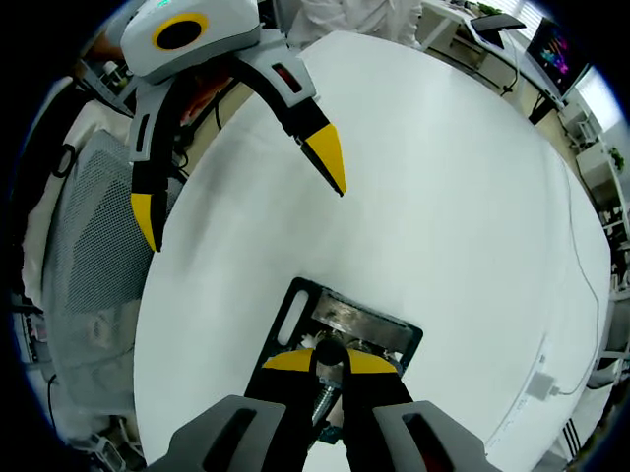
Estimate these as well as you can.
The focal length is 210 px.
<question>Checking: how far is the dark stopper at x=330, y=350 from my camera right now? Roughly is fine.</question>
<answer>About 12 cm.</answer>
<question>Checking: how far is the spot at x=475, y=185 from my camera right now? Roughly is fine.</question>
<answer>About 20 cm.</answer>
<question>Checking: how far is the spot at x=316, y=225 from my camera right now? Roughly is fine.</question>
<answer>About 20 cm.</answer>
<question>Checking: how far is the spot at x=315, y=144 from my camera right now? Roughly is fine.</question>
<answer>About 11 cm.</answer>
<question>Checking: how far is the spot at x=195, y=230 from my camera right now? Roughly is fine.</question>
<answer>About 20 cm.</answer>
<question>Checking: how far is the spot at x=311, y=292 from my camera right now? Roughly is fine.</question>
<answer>About 18 cm.</answer>
